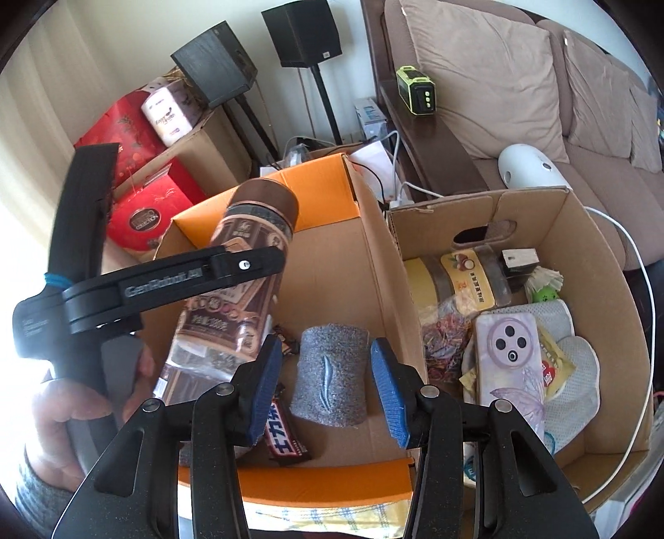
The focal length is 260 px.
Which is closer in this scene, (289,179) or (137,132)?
(289,179)

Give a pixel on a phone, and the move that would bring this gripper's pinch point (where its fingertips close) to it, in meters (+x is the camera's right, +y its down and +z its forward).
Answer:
(506, 361), offset (0.165, 0.038, 0.058)

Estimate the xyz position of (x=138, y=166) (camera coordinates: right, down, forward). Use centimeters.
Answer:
(-47.3, -28.6, 46.4)

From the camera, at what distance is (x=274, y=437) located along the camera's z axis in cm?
18.6

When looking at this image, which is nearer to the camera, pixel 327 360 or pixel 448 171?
pixel 327 360

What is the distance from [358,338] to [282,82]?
2.652 feet

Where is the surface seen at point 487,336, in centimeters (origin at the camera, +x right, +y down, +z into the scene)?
(15.1, 5.2, 20.6)

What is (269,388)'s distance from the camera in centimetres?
8.9

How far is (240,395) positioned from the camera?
75 mm

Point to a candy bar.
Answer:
(282,435)

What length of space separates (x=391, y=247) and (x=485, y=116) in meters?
0.57

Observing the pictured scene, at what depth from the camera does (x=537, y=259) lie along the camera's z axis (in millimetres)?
221

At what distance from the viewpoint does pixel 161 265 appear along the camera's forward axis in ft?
0.34

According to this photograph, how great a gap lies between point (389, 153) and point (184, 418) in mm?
652

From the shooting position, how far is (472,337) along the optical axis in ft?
0.72

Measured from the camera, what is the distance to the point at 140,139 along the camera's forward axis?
1.357 feet

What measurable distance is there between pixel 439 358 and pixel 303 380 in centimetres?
13.4

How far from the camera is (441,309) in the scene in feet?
0.79

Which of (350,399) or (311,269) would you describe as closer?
(350,399)

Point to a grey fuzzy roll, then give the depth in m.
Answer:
(330,382), 0.183 m
